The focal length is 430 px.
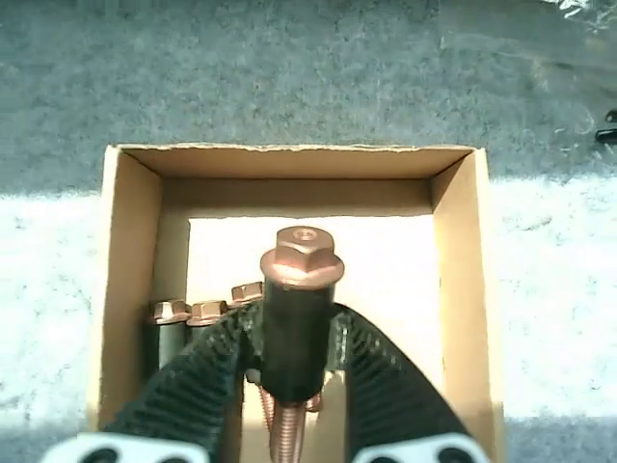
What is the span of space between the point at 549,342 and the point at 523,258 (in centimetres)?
4.5

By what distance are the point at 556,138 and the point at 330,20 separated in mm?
142

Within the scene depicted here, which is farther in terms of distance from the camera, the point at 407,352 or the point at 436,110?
the point at 436,110

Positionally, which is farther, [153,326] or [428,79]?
[428,79]

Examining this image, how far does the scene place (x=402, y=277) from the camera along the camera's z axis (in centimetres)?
22.1

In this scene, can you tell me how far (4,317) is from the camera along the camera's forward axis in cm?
20.4

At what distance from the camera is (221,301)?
7.79 inches

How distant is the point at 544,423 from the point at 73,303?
0.24 metres

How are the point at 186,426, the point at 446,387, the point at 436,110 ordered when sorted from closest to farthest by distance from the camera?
the point at 186,426
the point at 446,387
the point at 436,110

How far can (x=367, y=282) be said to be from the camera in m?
0.22

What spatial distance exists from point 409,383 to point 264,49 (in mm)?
203

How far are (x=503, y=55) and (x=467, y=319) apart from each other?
156 mm

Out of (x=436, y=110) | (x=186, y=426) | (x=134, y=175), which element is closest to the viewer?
(x=186, y=426)

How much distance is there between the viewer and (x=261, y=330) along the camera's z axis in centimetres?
11.5

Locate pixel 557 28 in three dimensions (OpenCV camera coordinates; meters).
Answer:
(0.138, -0.117, 0.251)

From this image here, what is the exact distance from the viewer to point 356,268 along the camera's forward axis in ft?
0.72

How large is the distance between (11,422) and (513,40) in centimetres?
32.4

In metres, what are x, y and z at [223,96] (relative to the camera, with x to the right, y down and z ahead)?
(-0.051, -0.072, 0.232)

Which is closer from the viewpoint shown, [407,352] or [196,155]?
[196,155]

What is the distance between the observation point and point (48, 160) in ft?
0.72

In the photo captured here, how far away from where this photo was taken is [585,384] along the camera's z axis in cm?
22.2

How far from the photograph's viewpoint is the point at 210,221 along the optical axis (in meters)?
0.22

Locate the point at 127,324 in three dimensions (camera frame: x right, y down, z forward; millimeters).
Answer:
(-79, 38, 180)
